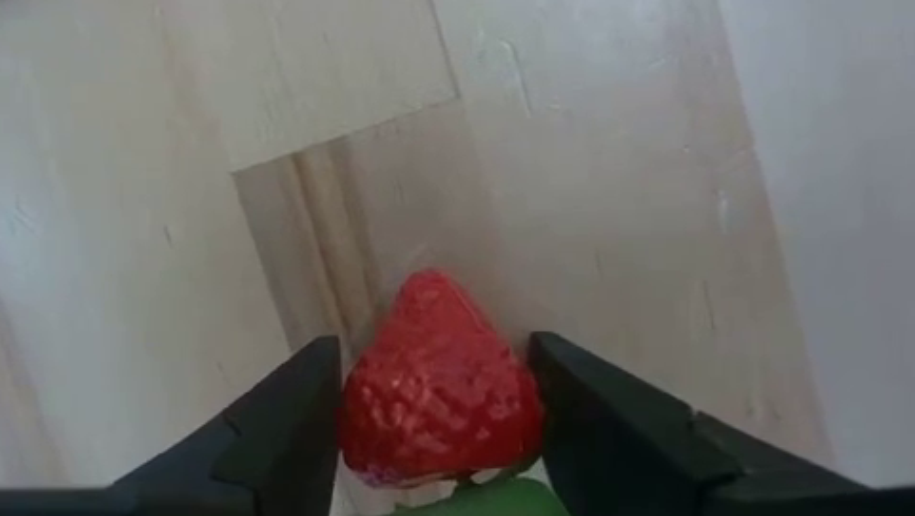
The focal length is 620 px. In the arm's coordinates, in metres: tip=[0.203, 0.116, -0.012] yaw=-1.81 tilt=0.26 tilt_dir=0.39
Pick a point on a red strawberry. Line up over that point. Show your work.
Red strawberry: pixel (436, 404)
Spot straight below the gripper: (437, 356)
Offset right in the picture ~ 0.001 m
Offset up in the picture ~ -0.001 m
Picture right, in the arm's axes = (cos(yaw), sin(yaw)) = (cos(-1.81), sin(-1.81)) = (-0.237, -0.972)
Picture up, in the arm's axes = (-sin(yaw), cos(yaw)) = (0.972, -0.237)
Move = offset right * picture right + offset up * picture up = 0.001 * (-0.237, -0.972) + (-0.001) * (0.972, -0.237) = (-0.001, -0.001) m
Target = tip + move = (0.203, 0.116) + (-0.001, -0.001) = (0.202, 0.115) m
Distance to move = sqrt((-0.001)**2 + (-0.001)**2) = 0.001 m
Already lined up (within 0.02 m)? 0.001 < 0.02, so yes
